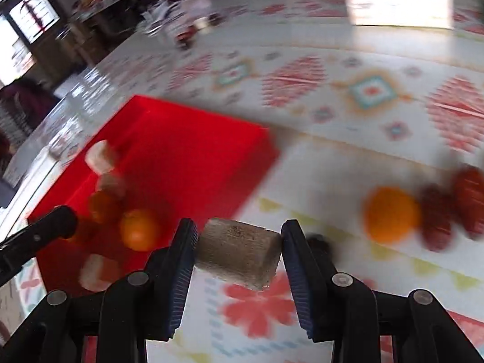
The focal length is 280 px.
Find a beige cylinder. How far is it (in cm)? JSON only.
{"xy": [239, 260], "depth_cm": 10.5}
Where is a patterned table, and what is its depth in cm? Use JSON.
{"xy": [376, 86], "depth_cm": 24.2}
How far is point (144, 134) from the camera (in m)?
0.342
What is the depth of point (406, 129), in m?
0.197
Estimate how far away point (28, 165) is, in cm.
49.4
